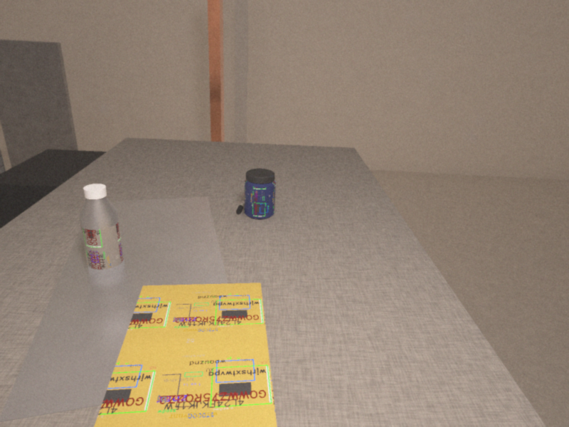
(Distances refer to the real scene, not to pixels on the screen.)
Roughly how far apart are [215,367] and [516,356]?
1728 mm

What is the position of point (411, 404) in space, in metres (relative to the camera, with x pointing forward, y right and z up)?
(0.440, 0.139, -0.209)

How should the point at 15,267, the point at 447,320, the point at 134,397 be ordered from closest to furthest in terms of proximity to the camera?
the point at 134,397
the point at 447,320
the point at 15,267

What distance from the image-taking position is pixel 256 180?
0.809 metres

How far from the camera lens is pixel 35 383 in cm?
43.9

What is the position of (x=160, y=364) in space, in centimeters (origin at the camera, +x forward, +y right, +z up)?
(44.2, -13.6, -16.6)

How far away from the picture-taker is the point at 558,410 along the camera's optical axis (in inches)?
58.35

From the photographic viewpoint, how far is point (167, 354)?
0.456 metres

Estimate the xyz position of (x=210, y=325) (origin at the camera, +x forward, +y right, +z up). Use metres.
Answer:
(0.504, -0.093, -0.140)

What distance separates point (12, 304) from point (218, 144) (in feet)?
3.004

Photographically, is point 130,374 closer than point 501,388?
Yes

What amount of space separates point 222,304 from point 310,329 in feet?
0.402

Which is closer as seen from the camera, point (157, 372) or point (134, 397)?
point (134, 397)

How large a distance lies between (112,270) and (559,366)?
1.858 m

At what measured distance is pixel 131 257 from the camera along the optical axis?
0.683 metres

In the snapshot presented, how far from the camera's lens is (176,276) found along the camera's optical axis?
0.639m

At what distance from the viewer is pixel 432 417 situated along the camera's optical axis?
42.6 centimetres

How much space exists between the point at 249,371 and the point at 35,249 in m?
0.479

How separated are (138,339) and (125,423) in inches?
4.48

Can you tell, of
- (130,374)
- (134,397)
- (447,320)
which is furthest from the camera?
(447,320)

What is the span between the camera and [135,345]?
0.466 meters

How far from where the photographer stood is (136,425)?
0.373 m

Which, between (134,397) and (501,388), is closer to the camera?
(134,397)
